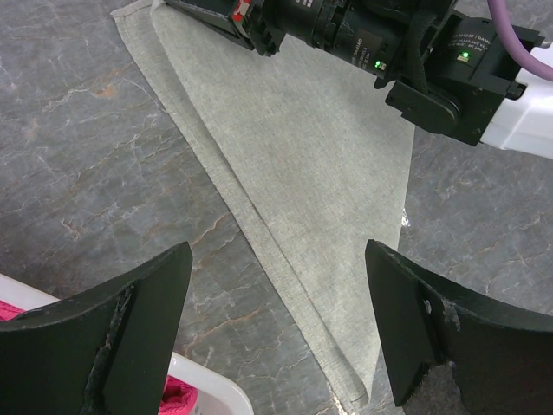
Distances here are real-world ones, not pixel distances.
The distance of the spot at pixel [13, 217] from the spot at pixel [231, 89] is about 24.2 cm.
Out of the spot at pixel [471, 100] and the spot at pixel [101, 217], closest to the camera is the spot at pixel [471, 100].
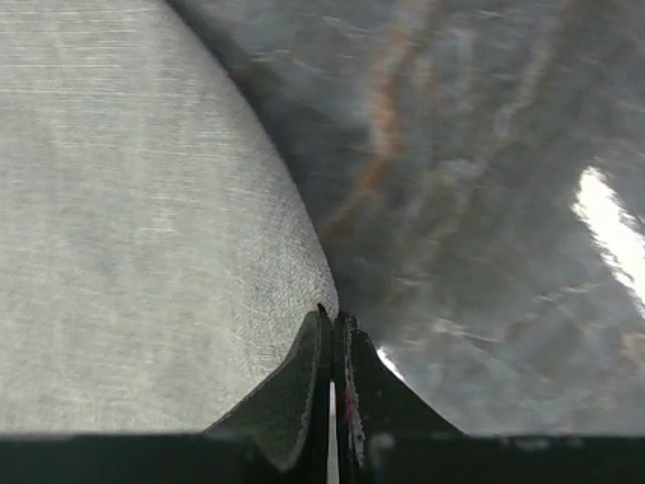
The distance of the spot at pixel [64, 274] from the spot at pixel [73, 3] is about 9.3 cm.
Out of the spot at pixel [73, 3] and the spot at pixel [557, 285], closest to the camera is the spot at pixel [557, 285].
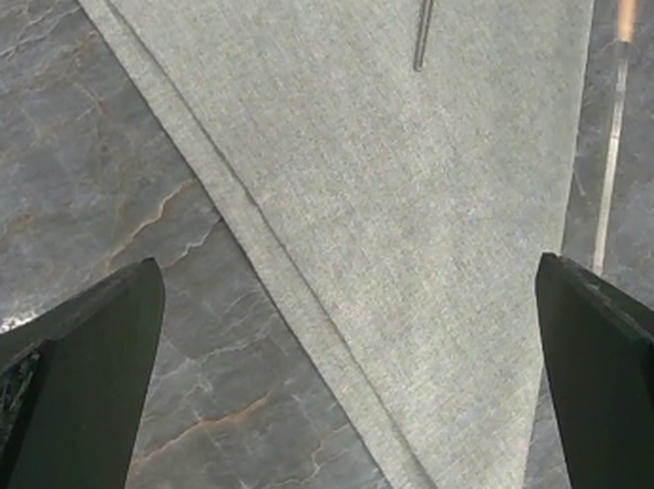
The distance of the spot at pixel [594, 127] from the spot at pixel [4, 402] is about 36.0 cm.
Out of the spot at pixel [4, 402] and the spot at pixel [336, 175], closest to the camera is the spot at pixel [4, 402].
